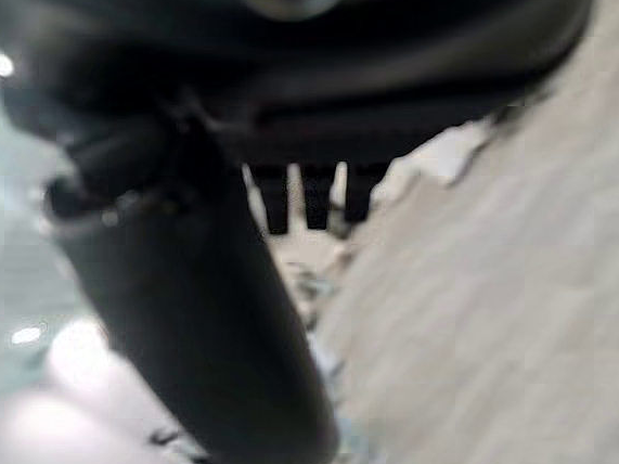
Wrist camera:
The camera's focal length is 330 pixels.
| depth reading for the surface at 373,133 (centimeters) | 7.0 |
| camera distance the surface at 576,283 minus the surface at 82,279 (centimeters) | 106.0 |
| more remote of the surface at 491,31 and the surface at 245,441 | surface at 245,441 |
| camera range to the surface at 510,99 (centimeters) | 6.4 |
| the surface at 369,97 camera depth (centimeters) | 6.2 |
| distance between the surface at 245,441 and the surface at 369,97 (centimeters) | 10.0 |
